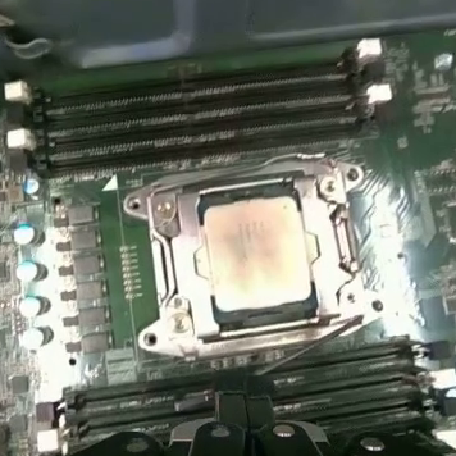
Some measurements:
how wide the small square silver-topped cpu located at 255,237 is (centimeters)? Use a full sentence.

Width-wise, the small square silver-topped cpu located at 255,237 comes in at 4.0 cm.

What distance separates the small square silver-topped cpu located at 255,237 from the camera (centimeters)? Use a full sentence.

Judging by eye, the small square silver-topped cpu located at 255,237 is 20.8 cm from the camera.

